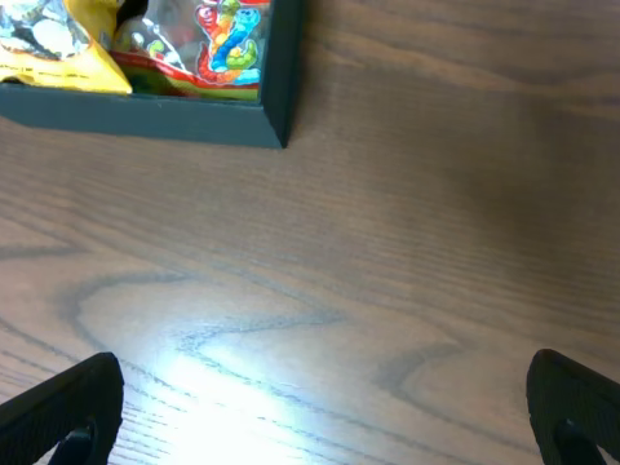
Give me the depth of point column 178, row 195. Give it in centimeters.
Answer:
Estimated at 30.7 centimeters.
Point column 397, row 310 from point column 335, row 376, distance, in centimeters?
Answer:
Approximately 6.1 centimeters.
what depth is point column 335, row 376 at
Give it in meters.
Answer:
About 0.282 meters.
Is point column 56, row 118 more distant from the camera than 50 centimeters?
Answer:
no
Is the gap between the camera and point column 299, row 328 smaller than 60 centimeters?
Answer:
yes
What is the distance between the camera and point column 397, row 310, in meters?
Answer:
Looks like 0.284 meters.
